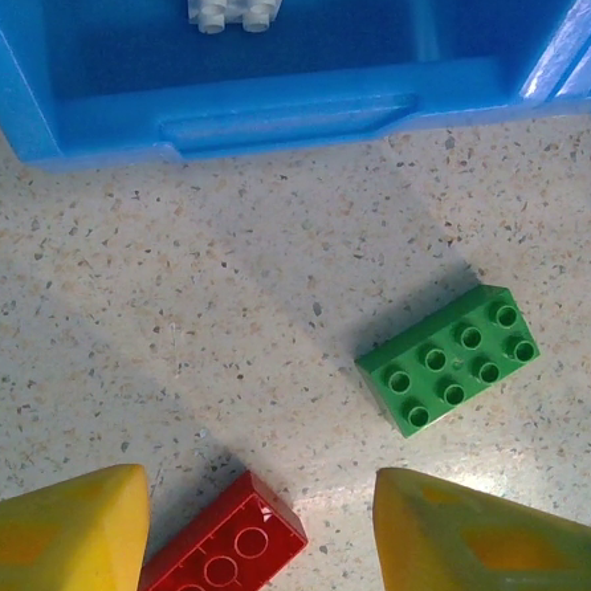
The along-axis distance from the fingertips to the green lego seen at <447, 361> works out to 9.7cm.
The along-axis distance from the fingertips to the red lego seen at <221, 565> works out to 6.2cm.
Pointing the fingers straight at the red lego seen at <221, 565> calls for a shift of 1.4cm left and 10.4cm down.
Relative to the end effector, the green lego seen at <447, 361> falls on the right.
